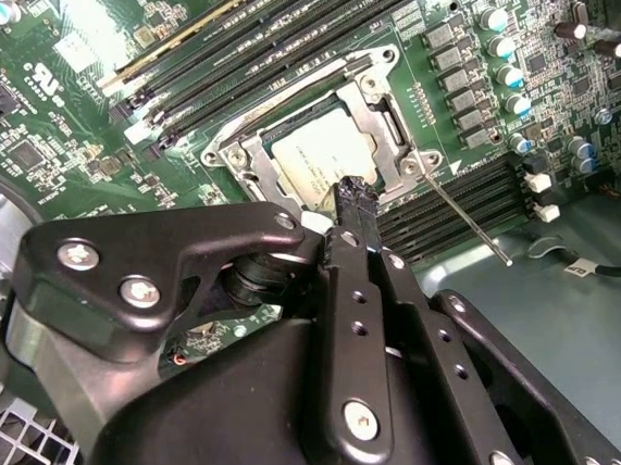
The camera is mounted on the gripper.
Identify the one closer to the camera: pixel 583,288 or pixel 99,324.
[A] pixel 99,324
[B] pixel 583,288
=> A
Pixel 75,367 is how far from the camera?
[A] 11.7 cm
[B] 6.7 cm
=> B
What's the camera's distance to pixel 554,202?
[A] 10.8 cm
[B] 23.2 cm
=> B
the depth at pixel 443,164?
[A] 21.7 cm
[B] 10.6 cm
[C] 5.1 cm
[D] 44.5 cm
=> A
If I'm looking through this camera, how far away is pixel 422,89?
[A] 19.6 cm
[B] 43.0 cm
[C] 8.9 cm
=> A
